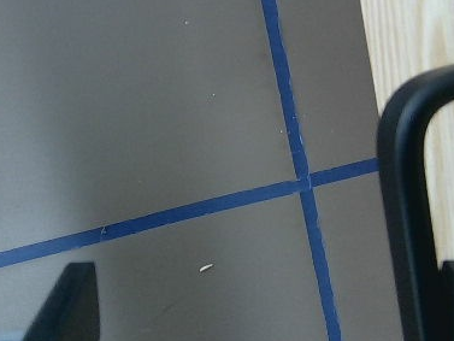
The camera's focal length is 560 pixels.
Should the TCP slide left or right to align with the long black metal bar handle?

Right for the long black metal bar handle.

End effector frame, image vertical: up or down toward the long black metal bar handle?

Direction: up.

